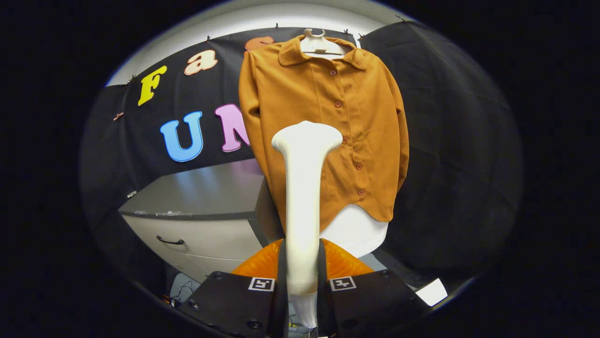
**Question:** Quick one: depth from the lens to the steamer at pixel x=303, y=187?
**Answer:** 13.7 cm.

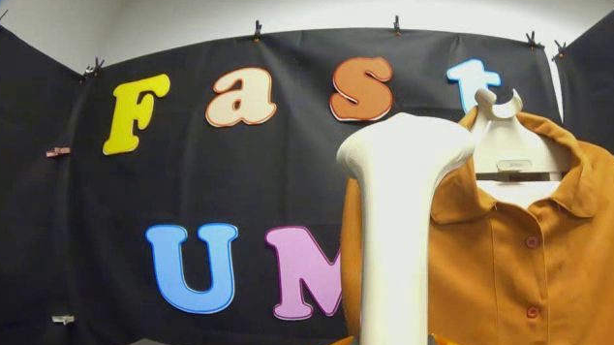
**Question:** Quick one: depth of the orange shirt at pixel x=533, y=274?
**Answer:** 26.2 cm.

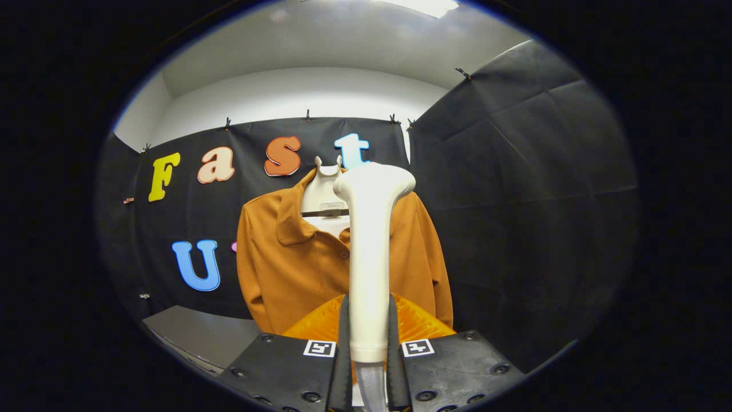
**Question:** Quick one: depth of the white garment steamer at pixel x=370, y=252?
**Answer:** 12.8 cm.

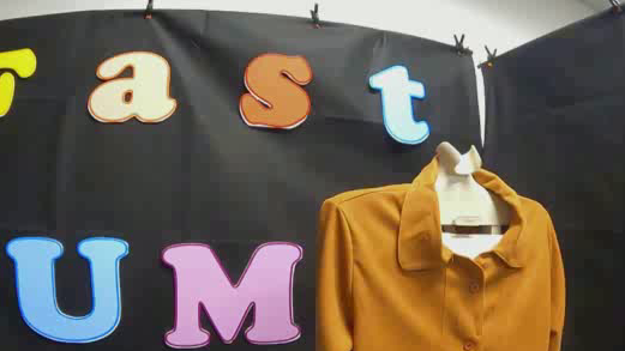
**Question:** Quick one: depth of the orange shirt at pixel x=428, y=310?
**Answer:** 46.5 cm.

